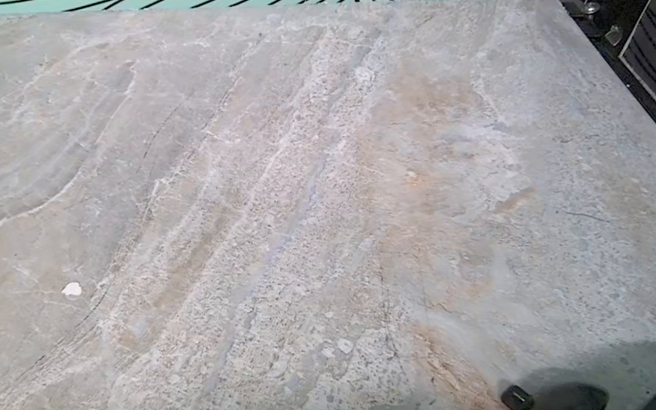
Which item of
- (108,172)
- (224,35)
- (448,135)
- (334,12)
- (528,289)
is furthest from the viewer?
(334,12)

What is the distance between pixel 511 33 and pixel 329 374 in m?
0.283

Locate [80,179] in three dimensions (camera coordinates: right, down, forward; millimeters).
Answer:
(-134, -13, 258)

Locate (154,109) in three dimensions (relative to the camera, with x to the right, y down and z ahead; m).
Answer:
(-0.107, -0.054, 0.303)

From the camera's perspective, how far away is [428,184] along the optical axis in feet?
0.909

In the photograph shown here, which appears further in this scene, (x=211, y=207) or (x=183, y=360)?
(x=211, y=207)

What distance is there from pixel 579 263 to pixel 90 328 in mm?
218

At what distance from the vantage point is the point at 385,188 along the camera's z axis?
0.272 m

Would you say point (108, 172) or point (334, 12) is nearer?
point (108, 172)

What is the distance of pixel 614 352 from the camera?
0.717ft

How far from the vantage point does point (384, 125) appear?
30.8cm

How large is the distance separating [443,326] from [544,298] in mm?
47

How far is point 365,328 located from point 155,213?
11.6cm

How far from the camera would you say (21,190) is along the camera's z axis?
0.249 meters

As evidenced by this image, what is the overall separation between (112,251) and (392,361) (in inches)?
5.31

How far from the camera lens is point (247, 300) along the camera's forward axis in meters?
0.217

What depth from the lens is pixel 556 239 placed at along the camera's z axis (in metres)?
0.258

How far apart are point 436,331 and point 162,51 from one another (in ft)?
0.833

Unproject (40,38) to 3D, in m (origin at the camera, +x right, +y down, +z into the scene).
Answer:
(-0.209, -0.113, 0.349)

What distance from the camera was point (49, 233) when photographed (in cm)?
23.1

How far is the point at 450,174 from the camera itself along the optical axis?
283 millimetres

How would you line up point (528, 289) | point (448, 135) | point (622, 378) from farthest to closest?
point (448, 135) > point (528, 289) > point (622, 378)

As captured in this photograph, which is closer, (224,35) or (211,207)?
(211,207)
